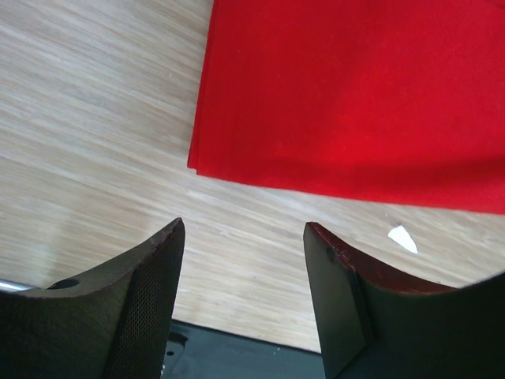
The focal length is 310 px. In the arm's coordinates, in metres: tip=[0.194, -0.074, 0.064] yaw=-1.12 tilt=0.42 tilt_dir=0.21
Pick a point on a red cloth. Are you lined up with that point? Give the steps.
Red cloth: pixel (365, 100)
Going straight down, the gripper lands at: (237, 182)
Offset right in the image ≈ 0.075 m
Offset up in the image ≈ 0.050 m
Image right, in the arm's axes = (cos(yaw), sin(yaw)) = (cos(-1.12), sin(-1.12)) = (0.436, -0.900)
Image up, in the arm's axes = (-sin(yaw), cos(yaw)) = (0.900, 0.436)
Move = offset right × image right + offset up × image up = 0.075 × (0.436, -0.900) + 0.050 × (0.900, 0.436) = (0.078, -0.046) m
Target = tip + move = (0.194, -0.074) + (0.078, -0.046) = (0.272, -0.120) m
Distance to move = √(0.078² + (-0.046)²) = 0.091 m
Lined up (within 0.02 m)? 0.091 ≥ 0.02, so no
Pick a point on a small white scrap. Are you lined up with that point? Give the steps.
Small white scrap: pixel (398, 233)
Going straight down, the gripper lands at: (237, 182)
Offset right in the image ≈ 0.121 m
Offset up in the image ≈ -0.049 m
Image right, in the arm's axes = (cos(yaw), sin(yaw)) = (cos(-1.12), sin(-1.12)) = (0.436, -0.900)
Image up, in the arm's axes = (-sin(yaw), cos(yaw)) = (0.900, 0.436)
Move = offset right × image right + offset up × image up = 0.121 × (0.436, -0.900) + (-0.049) × (0.900, 0.436) = (0.009, -0.130) m
Target = tip + move = (0.194, -0.074) + (0.009, -0.130) = (0.203, -0.204) m
Distance to move = √(0.009² + (-0.130)²) = 0.130 m
Lined up (within 0.02 m)? 0.130 ≥ 0.02, so no
